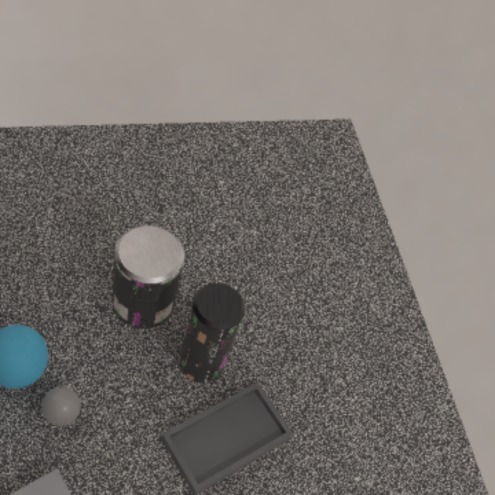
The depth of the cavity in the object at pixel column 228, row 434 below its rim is 1.1 centimeters.
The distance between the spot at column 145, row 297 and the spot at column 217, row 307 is 9.8 centimeters.
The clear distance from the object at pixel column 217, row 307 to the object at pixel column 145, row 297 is 3.7 centimeters.
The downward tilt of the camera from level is 54°.
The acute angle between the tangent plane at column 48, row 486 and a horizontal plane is 0°.
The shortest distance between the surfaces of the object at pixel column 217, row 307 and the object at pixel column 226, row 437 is 2.8 centimeters.
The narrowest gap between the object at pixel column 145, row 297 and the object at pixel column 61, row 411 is 10.5 centimeters.
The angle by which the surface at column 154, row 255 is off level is 0°.
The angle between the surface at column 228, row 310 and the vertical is 90°.
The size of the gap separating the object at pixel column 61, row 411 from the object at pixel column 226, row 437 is 8.9 centimeters.
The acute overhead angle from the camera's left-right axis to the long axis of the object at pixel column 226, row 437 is 34°.
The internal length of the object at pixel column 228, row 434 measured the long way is 11.1 centimeters.
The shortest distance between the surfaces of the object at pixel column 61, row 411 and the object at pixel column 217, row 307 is 11.8 centimeters.
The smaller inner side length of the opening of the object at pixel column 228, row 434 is 5.7 centimeters.
